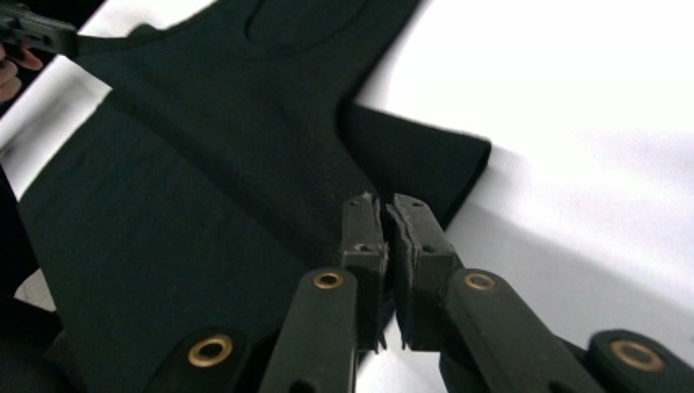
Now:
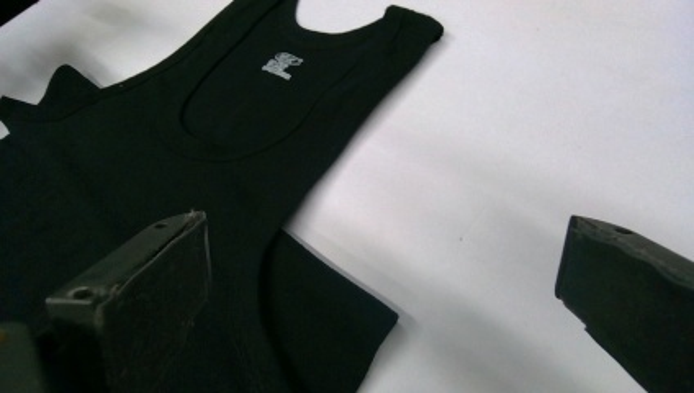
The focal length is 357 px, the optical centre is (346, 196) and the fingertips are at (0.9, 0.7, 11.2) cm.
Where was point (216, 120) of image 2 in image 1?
[279, 26]
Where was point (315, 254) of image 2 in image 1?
[388, 114]
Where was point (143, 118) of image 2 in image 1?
[210, 42]
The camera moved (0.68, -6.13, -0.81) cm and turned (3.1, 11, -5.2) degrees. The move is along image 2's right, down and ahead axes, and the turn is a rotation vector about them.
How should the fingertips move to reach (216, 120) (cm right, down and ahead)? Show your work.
In image 1: (279, 26)
Lens distortion: small
Without the rotation = (279, 26) rotated by (-3.1, -11, 5.2) degrees = (223, 32)
Parallax in y = 32 - 120 = -88 px
Pixels from centre = 32 - 196 = -164 px
Depth = (focal length * move down - pixels from centre * move ahead) / parallax = (357 * (-6.13) - (-164) * (-0.81)) / (-88) = (-2188.41 - 132.84) / (-88) = -2321.25 / (-88) = 26.4 cm
Right of the camera = (x - centre x) * depth / focal length = (216 - 346) * 26.4 / 357 = -9.6 cm
Down from the camera = (y - centre y) * depth / focal length = (120 - 196) * 26.4 / 357 = -5.6 cm
From the fingertips = (right, down, depth) - fingertips = (-9.6, -5.6, 26.4) - (0.9, 0.7, 11.2) = (-10.5, -6.3, 15.2) cm
Would closing now pinch that exact spot? no
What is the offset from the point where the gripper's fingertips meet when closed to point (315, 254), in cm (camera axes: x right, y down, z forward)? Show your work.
In image 1: (388, 114)
Lens distortion: small
Without the rotation = (388, 114) rotated by (-3.1, -11, 5.2) degrees = (325, 136)
Parallax in y = 136 - 254 = -118 px
Pixels from centre = 136 - 196 = -60 px
Depth = (focal length * move down - pixels from centre * move ahead) / parallax = (357 * (-6.13) - (-60) * (-0.81)) / (-118) = (-2188.41 - 48.6) / (-118) = -2237.01 / (-118) = 19.0 cm
Right of the camera = (x - centre x) * depth / focal length = (315 - 346) * 19.0 / 357 = -1.6 cm
Down from the camera = (y - centre y) * depth / focal length = (254 - 196) * 19.0 / 357 = 3.1 cm
From the fingertips = (right, down, depth) - fingertips = (-1.6, 3.1, 19.0) - (0.9, 0.7, 11.2) = (-2.5, 2.4, 7.8) cm
Would closing now pinch that exact spot? no
